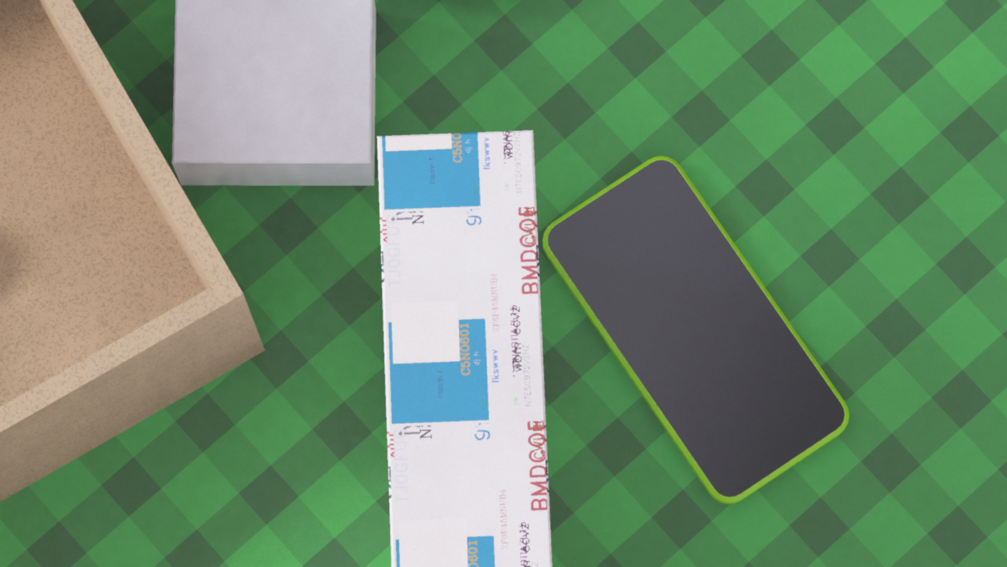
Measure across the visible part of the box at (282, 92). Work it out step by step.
True size ≈ 8.4 cm
Edges: (173, 92), (375, 92)
Size in pixels = 375 - 173 = 202 px
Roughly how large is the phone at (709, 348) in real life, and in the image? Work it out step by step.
True size ≈ 14.1 cm
Edges: (601, 191), (790, 467)
Size in pixels = √((790 - 601)² + (467 - 191)²) = 335 px
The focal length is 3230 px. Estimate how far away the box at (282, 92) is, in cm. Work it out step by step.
Depth = focal length · true size / size in pixels = 3230 · 8.4 / 202 = 134.3 cm
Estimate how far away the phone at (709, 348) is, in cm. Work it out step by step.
Depth = focal length · true size / size in pixels = 3230 · 14.1 / 335 = 135.9 cm
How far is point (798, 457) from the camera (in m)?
1.347
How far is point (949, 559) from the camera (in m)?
1.346
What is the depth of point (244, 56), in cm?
134.6
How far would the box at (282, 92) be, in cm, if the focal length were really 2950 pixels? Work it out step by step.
Depth = focal length · true size / size in pixels = 2950 · 8.4 / 202 = 122.7 cm
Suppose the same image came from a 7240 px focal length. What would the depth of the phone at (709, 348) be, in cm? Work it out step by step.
Depth = focal length · true size / size in pixels = 7240 · 14.1 / 335 = 304.7 cm
